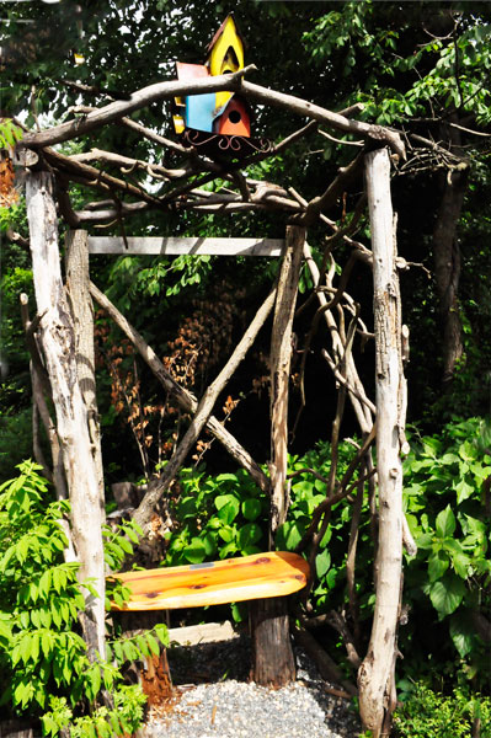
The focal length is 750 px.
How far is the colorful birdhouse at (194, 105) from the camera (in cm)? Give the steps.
Endpoints: (197, 64), (194, 130)
Real size ~ 31.2 cm
Size in the image = sqrt((197 - 194)**2 + (130 - 64)**2) = 66 px
Distance from the camera = focal length * real size / size in the image = 750 * 31.2 / 66 = 354.5 cm
